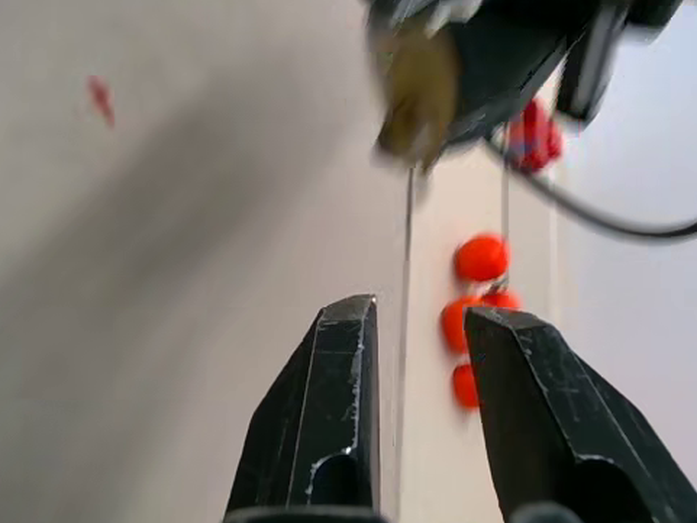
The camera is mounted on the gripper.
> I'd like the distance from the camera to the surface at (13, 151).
~0.182 m
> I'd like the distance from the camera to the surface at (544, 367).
~0.072 m
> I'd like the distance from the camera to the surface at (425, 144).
~0.099 m
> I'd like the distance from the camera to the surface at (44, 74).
~0.195 m
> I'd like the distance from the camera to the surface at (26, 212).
~0.183 m
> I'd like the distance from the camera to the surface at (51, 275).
~0.185 m
